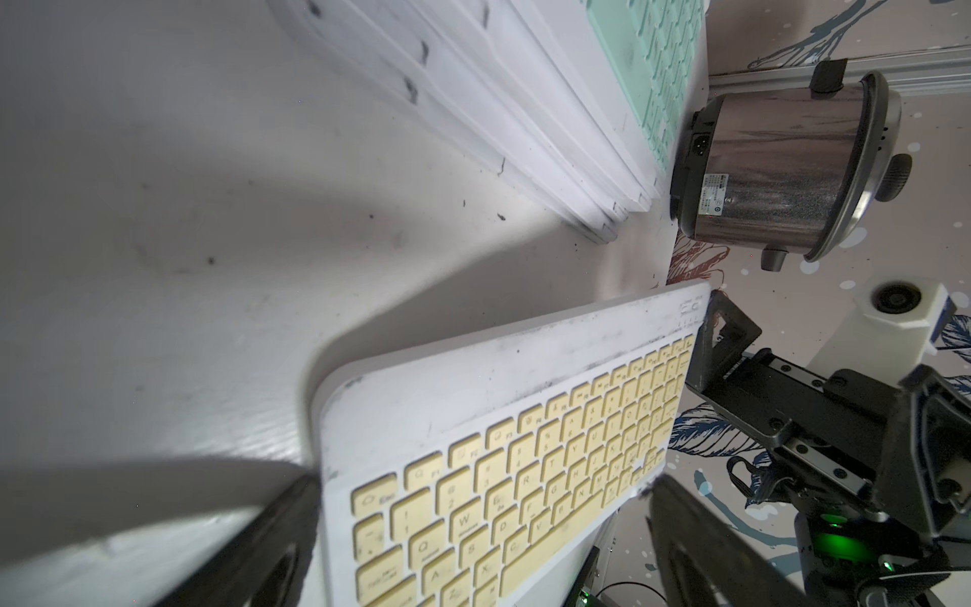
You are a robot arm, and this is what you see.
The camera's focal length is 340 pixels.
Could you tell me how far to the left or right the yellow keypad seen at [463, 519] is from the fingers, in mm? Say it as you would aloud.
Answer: left eight millimetres
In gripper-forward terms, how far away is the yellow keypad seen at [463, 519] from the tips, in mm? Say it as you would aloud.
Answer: fifteen millimetres
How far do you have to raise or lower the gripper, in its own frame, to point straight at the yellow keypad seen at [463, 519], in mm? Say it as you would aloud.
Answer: down thirty-eight millimetres
